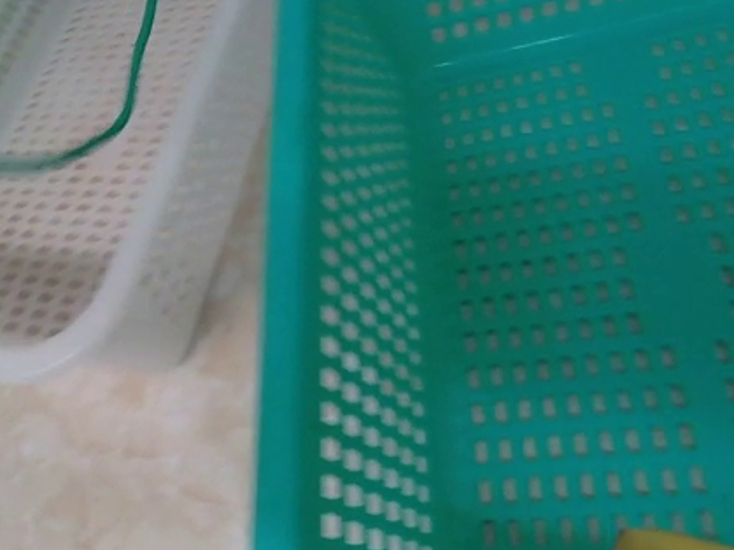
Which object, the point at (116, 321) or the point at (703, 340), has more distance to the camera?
point at (703, 340)
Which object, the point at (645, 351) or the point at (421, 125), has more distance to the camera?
point at (421, 125)
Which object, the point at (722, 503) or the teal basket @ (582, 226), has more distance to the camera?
teal basket @ (582, 226)
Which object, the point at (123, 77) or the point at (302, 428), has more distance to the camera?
point at (123, 77)
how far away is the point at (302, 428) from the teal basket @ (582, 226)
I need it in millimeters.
172
